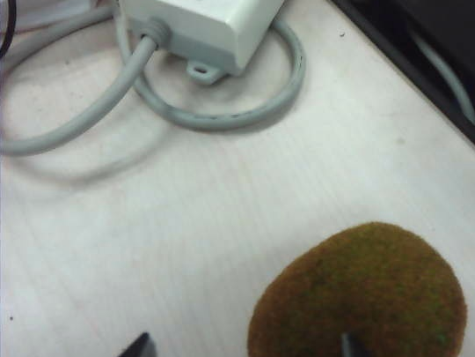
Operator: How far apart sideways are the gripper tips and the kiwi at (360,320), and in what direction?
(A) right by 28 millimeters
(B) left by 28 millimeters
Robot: (A)
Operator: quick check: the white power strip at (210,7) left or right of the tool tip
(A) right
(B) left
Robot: (B)
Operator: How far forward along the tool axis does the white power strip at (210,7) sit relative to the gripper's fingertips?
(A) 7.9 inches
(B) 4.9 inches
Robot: (B)
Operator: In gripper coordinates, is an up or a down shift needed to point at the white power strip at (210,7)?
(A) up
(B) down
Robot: (A)
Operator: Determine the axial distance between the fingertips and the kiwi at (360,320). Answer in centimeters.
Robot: 0.7 centimeters.
